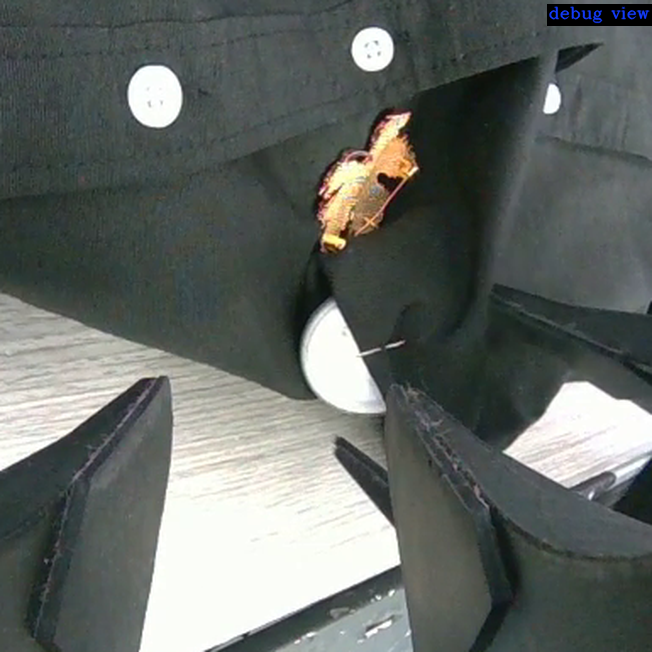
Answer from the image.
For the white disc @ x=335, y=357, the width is 17 mm.
